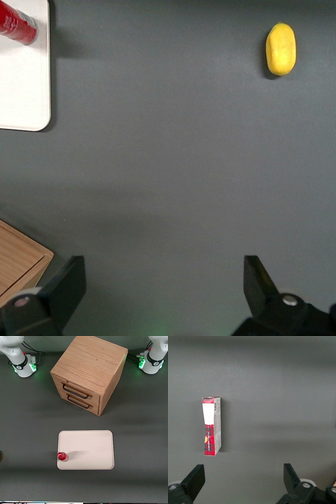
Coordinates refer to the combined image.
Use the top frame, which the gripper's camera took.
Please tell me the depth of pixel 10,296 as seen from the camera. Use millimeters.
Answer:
The camera is 458 mm from pixel 10,296.
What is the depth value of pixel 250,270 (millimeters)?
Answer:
Depth: 120 mm.
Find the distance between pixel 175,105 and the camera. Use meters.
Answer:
I'd say 0.522 m.
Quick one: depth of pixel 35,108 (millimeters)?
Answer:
It's 540 mm away.
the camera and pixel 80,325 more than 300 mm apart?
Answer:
yes
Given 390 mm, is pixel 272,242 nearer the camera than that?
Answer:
no
